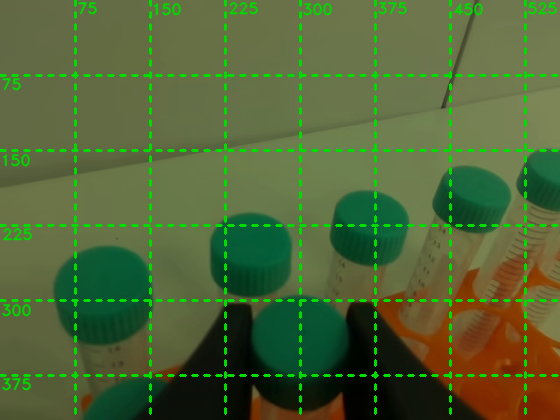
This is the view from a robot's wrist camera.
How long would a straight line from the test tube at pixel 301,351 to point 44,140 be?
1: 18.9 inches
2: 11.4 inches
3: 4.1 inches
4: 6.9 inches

2: 11.4 inches

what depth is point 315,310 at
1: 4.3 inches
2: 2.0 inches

1: 4.3 inches

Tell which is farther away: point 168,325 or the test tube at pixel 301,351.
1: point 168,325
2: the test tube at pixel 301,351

1: point 168,325

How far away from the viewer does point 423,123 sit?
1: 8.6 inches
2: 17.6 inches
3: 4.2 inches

2: 17.6 inches

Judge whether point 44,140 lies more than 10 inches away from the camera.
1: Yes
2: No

1: Yes

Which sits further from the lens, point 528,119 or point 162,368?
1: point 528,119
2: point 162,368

1: point 528,119

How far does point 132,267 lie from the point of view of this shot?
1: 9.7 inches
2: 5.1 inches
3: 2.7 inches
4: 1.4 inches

2: 5.1 inches

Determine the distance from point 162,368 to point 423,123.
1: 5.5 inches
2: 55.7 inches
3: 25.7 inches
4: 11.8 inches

4: 11.8 inches

